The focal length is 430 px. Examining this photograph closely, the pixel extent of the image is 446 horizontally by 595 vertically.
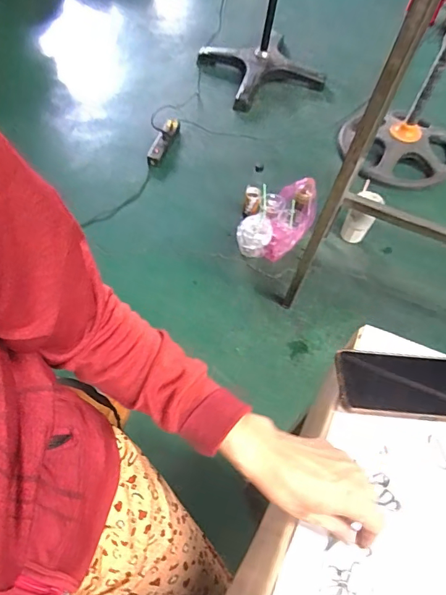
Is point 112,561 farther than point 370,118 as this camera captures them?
No

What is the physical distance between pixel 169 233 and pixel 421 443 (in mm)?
1381

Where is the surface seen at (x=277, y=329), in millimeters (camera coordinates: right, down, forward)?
(172, 125, 1520)

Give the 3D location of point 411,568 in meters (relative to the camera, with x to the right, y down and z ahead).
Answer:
(0.172, 0.253, 0.390)

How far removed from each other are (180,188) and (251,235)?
46.7cm

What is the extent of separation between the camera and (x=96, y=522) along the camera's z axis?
15.68 inches

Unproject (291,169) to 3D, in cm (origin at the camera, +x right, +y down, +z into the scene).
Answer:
(27.0, -52.3, 204.1)

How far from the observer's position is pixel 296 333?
150.7 cm

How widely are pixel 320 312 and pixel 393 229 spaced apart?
44.8 centimetres

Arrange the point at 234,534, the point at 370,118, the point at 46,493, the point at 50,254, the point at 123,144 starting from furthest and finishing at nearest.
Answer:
the point at 123,144 → the point at 370,118 → the point at 234,534 → the point at 46,493 → the point at 50,254

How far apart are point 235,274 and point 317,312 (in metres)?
0.321

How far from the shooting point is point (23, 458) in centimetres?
27.8

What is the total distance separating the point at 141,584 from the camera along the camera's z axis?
44.3cm

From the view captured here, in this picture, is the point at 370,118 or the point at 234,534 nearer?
the point at 234,534

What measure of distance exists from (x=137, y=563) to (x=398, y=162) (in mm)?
2002

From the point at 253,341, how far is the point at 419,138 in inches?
46.46

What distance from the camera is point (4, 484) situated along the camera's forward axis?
9.31 inches

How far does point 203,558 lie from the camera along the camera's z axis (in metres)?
0.506

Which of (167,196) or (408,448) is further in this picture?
(167,196)

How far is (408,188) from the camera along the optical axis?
197.1 cm

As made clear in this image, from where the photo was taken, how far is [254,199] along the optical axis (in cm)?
173.9

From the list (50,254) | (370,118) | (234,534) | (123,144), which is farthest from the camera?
(123,144)

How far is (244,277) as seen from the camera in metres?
1.634
